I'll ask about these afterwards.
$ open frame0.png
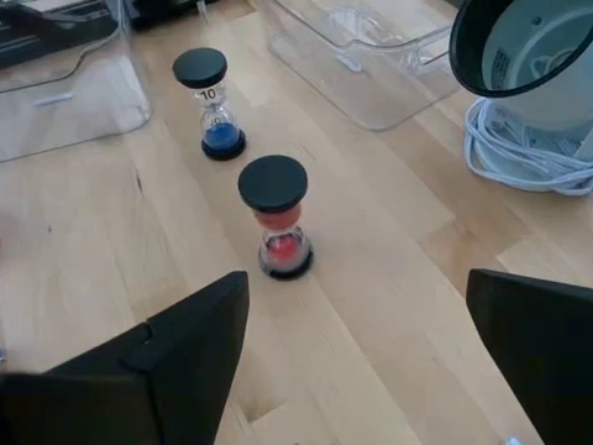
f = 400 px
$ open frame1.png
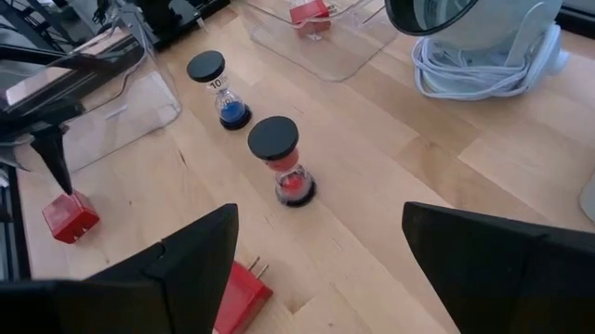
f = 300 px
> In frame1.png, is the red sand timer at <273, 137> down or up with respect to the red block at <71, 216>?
up
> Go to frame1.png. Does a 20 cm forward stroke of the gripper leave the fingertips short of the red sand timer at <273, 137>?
No
